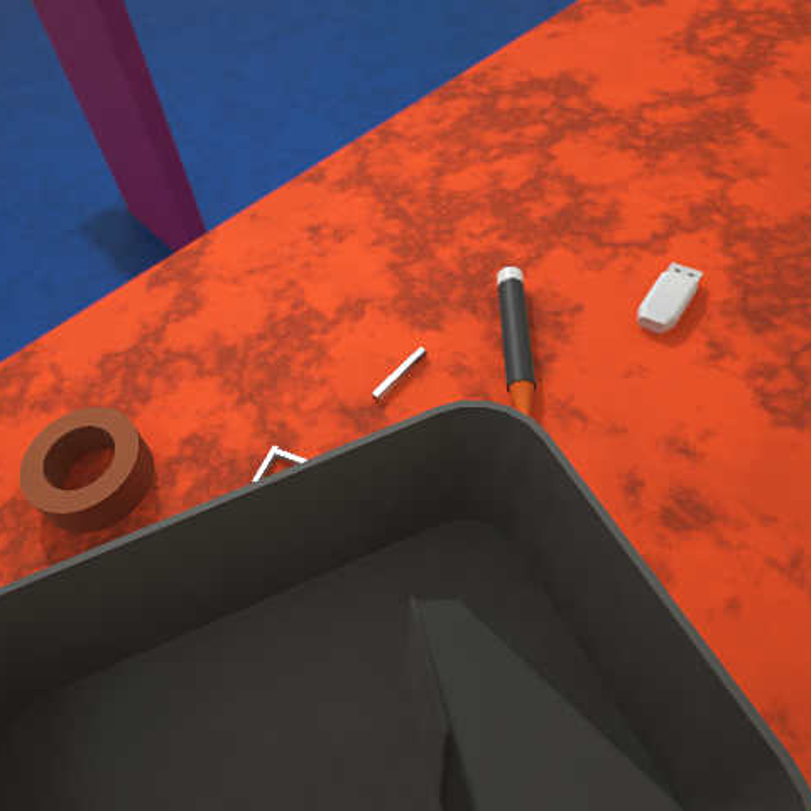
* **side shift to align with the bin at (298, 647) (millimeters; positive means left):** -32
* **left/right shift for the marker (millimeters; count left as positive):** -131
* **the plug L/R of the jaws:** right
